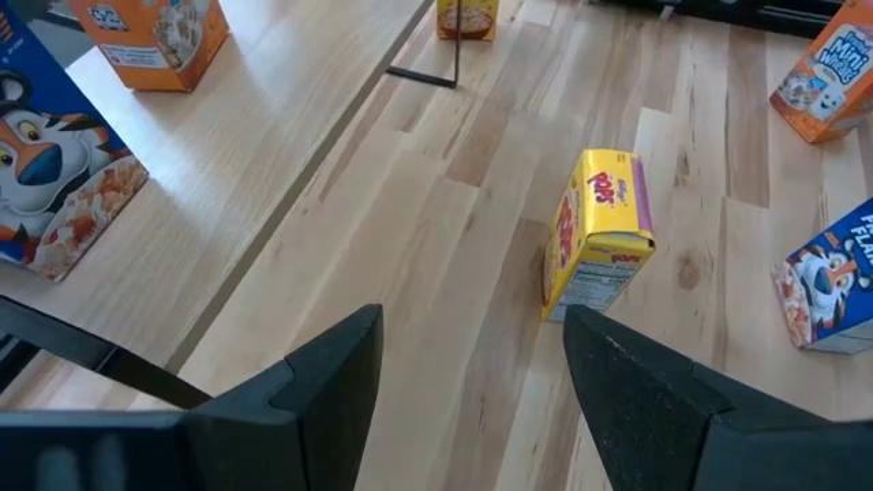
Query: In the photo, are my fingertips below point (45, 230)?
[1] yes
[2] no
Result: [1] yes
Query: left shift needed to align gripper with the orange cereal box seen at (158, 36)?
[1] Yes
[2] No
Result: [1] Yes
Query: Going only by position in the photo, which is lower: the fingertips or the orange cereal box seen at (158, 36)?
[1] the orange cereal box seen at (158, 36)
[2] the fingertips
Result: [2] the fingertips
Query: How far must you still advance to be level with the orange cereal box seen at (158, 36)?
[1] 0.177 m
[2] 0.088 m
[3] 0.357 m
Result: [1] 0.177 m
